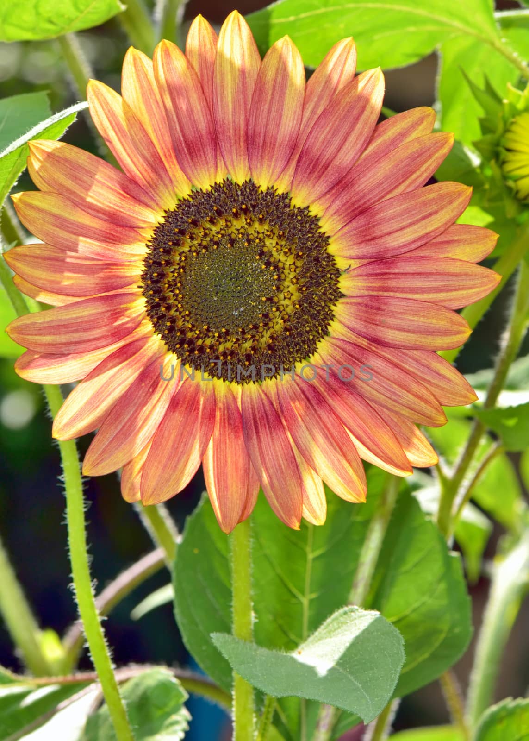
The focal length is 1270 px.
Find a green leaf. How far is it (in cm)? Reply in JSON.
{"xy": [315, 595], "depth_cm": 39.3}
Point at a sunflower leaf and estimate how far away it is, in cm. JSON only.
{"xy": [328, 663], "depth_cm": 32.0}
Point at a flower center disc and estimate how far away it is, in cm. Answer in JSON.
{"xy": [239, 281], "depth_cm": 38.2}
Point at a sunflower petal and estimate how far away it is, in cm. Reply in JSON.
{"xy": [235, 92], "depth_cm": 33.8}
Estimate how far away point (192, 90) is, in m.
0.337
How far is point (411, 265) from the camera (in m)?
0.345
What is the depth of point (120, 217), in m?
0.356
